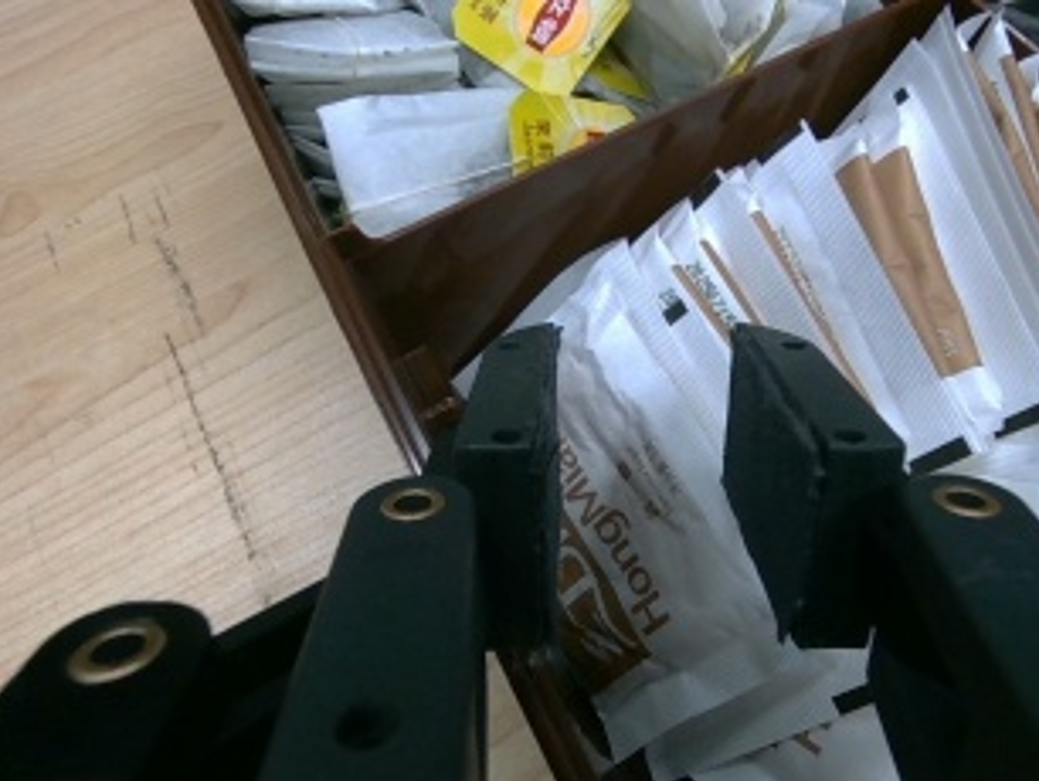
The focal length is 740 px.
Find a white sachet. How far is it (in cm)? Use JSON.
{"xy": [415, 144], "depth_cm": 13.8}
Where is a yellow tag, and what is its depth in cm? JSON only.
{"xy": [541, 39], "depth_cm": 15.3}
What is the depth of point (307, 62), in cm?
14.1
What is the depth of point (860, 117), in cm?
14.0
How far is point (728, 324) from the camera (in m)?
0.12
